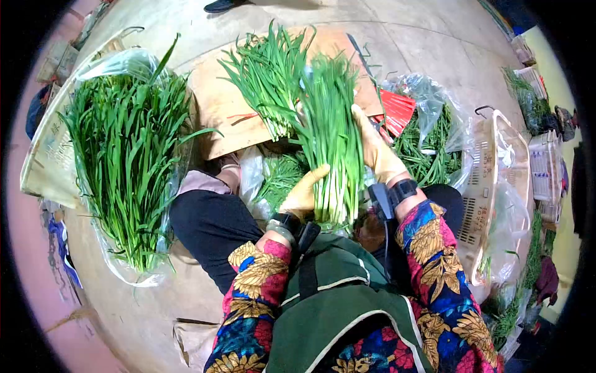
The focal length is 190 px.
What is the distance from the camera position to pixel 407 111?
51.2 centimetres

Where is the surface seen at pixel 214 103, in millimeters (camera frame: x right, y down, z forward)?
(-266, -284, 532)

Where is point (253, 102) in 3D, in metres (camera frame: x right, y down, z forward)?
(-0.130, -0.261, 0.512)

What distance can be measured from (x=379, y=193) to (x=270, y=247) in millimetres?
220

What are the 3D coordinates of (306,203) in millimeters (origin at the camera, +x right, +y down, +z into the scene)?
(20, 26, 409)

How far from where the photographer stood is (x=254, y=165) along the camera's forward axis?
2.099 feet

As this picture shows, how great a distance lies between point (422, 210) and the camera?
273 mm

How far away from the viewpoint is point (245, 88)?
0.511m

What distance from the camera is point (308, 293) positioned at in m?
0.288

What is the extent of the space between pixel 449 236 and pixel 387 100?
18.83 inches

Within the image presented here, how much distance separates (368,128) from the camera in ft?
1.163

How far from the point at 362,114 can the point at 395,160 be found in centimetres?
12.2

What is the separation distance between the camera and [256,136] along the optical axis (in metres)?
0.533

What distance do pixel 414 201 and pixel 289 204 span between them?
9.95 inches

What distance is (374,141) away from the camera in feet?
1.145

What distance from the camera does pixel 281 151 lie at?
0.717 metres

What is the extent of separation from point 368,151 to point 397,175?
78 mm

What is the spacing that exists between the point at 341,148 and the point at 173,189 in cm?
36.8

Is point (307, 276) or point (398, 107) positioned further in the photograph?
point (398, 107)
